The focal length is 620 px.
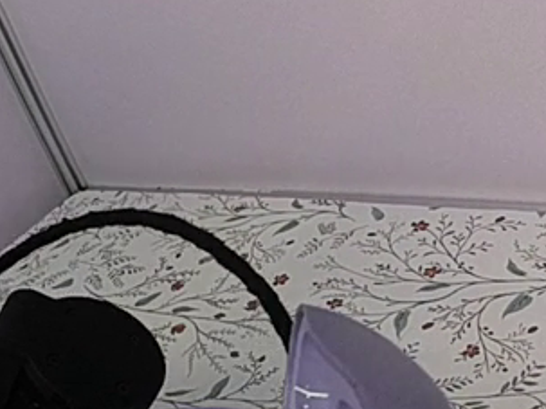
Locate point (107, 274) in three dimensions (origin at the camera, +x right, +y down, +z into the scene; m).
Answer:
(-0.195, 0.083, 0.703)

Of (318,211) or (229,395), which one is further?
(318,211)

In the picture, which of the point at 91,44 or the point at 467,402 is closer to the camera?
the point at 467,402

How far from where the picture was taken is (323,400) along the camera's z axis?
0.275ft

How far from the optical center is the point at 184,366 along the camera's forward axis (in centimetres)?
51.8

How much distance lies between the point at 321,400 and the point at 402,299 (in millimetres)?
438

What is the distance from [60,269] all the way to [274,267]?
31.1cm

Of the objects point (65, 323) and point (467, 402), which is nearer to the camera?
point (65, 323)

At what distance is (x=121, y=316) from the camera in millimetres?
243

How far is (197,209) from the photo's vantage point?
0.779m

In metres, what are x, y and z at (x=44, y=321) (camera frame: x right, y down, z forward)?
(-0.086, 0.044, 0.219)

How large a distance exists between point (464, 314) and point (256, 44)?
368mm

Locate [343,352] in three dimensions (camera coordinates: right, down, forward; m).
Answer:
(0.010, 0.020, 0.084)

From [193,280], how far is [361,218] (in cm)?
18.6

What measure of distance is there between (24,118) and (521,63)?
0.777 meters

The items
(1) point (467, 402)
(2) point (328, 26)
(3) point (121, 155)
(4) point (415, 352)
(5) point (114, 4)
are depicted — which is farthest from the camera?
(3) point (121, 155)

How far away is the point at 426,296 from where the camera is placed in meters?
0.501

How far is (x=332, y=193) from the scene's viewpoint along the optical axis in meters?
0.702

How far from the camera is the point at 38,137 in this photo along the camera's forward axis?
38.68 inches

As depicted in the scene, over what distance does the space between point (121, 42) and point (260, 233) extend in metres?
0.324

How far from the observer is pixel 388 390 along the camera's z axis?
73mm

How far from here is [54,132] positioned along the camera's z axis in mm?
981

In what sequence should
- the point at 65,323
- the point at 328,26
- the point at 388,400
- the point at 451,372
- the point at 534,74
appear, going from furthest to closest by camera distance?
1. the point at 328,26
2. the point at 534,74
3. the point at 451,372
4. the point at 65,323
5. the point at 388,400
